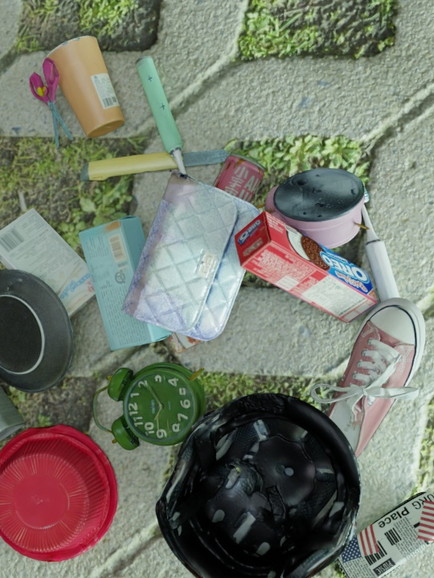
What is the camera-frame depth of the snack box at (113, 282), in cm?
100.5
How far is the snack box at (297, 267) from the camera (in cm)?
93.5
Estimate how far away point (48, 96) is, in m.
1.02
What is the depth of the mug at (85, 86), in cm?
103.3
